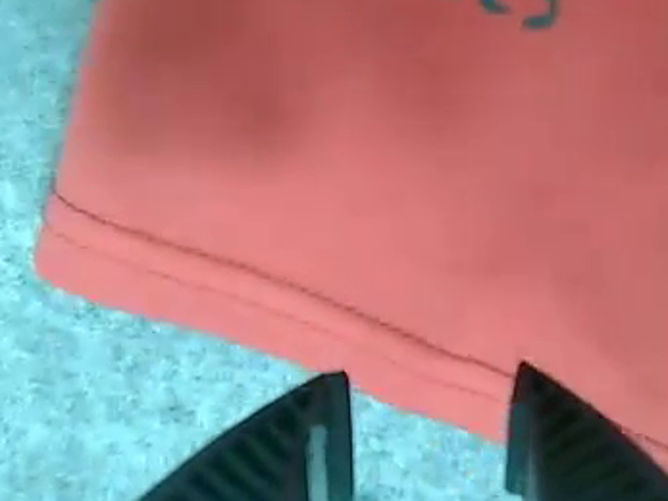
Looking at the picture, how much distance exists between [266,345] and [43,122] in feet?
0.205

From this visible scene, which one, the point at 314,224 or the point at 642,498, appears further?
the point at 314,224

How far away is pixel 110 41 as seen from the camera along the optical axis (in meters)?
0.163

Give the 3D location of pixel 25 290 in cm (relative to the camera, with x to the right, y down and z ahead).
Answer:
(-6.5, 0.8, 19.1)

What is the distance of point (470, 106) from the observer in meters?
0.157

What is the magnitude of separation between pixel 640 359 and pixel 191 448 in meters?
0.099

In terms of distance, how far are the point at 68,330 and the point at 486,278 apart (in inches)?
3.55

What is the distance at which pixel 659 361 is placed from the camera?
0.171 metres

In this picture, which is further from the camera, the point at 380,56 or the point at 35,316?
the point at 35,316

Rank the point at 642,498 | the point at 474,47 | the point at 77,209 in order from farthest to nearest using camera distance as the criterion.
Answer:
the point at 77,209 → the point at 474,47 → the point at 642,498

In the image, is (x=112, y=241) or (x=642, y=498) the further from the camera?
(x=112, y=241)

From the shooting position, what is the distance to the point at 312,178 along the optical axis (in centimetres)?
16.6

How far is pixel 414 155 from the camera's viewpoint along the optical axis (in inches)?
6.37

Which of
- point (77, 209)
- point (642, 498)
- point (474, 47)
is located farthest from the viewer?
point (77, 209)

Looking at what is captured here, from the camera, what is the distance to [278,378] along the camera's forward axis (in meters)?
0.188

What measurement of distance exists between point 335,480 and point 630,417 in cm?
8.1

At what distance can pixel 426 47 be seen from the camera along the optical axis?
155mm

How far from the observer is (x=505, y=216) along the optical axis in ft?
0.538

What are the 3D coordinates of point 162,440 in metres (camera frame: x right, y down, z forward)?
(-0.038, 0.042, 0.198)

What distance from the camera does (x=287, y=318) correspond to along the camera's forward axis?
0.589 feet

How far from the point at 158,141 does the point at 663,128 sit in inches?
3.69

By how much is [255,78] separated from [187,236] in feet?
0.116

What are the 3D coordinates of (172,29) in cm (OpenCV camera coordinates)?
(-2.9, -4.0, 16.0)
